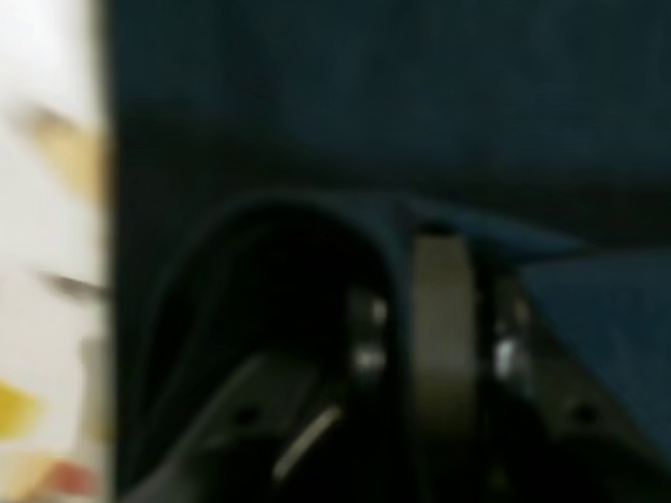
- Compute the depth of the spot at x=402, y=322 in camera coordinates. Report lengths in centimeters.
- 9.8 centimeters
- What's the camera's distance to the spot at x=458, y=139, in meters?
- 0.160 meters
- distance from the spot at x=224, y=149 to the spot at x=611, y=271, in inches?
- 3.2 inches
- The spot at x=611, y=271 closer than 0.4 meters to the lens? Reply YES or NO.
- YES
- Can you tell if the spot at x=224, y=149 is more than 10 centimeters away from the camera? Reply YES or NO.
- YES
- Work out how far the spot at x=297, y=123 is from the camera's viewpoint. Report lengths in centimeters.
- 15.3 centimeters
